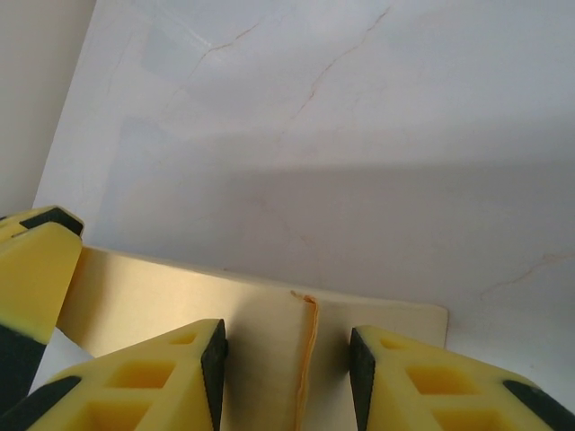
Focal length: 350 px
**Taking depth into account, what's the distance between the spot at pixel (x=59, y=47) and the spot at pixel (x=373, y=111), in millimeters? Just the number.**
681

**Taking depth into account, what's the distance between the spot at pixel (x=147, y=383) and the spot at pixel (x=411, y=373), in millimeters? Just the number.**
54

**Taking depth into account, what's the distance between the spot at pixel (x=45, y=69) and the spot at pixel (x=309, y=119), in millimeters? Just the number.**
625

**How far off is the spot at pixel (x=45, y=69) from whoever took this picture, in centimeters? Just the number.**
62.4

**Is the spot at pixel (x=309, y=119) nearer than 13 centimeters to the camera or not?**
no

